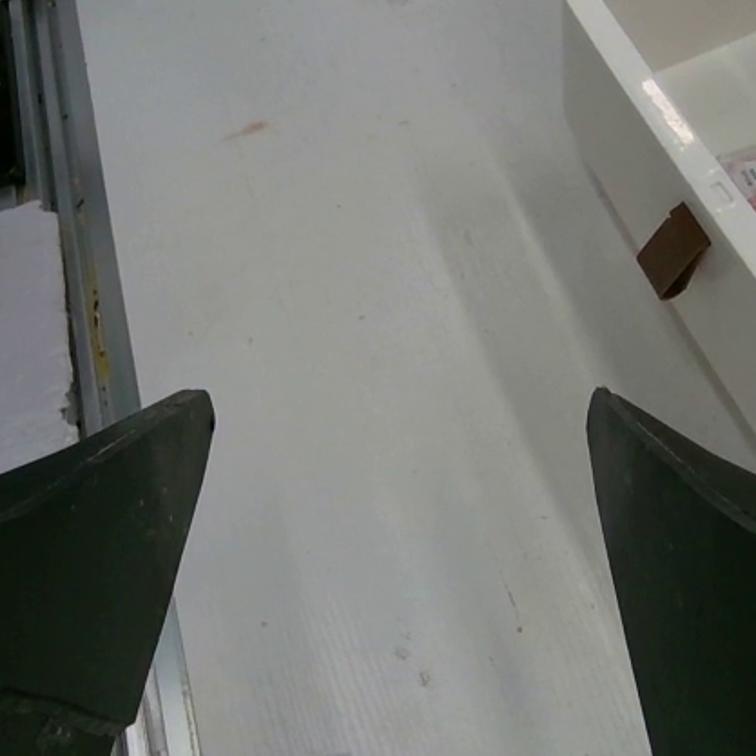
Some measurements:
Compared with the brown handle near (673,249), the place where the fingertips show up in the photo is lower.
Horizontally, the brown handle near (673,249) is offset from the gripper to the right.
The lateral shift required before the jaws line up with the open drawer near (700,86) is 13.9 cm to the right.
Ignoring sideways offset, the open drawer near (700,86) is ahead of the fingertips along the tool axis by 23.3 cm.
